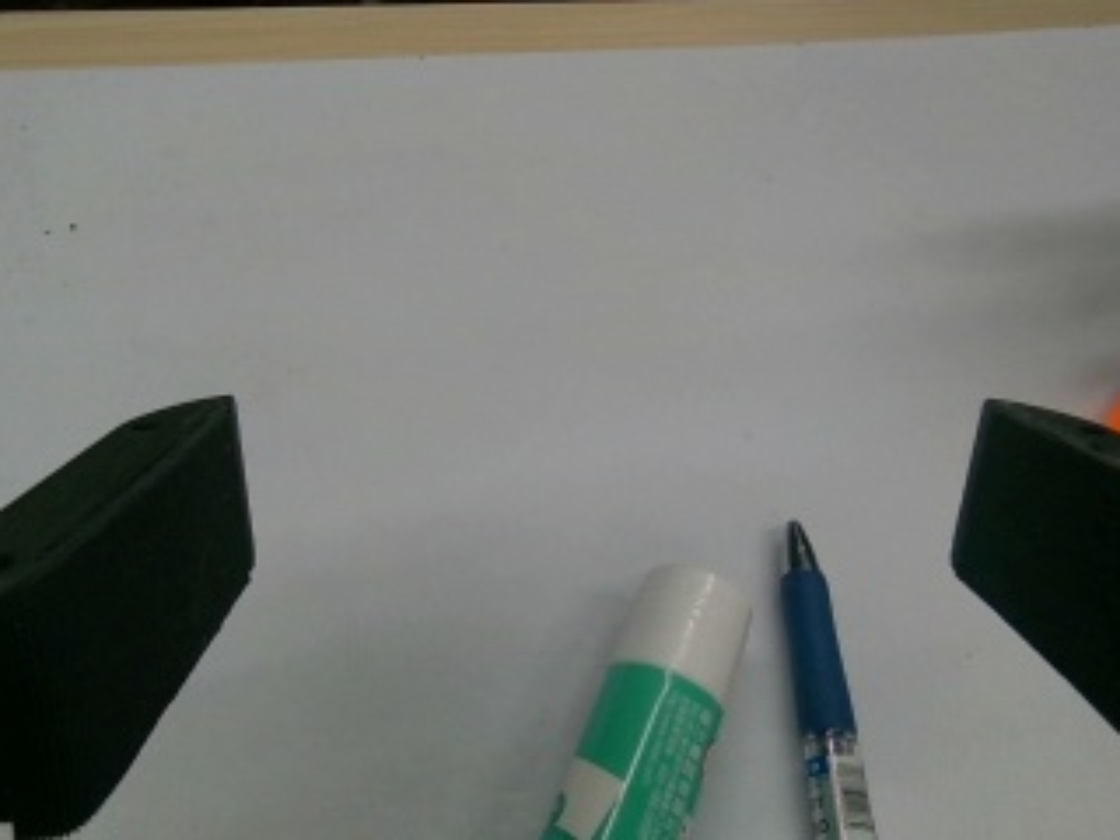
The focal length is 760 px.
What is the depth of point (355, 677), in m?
0.167
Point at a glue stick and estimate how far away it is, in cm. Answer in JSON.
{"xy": [631, 782], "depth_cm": 13.9}
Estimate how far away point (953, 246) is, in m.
0.298
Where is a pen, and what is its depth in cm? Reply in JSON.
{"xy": [845, 792], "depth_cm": 15.5}
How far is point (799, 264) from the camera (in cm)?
27.9
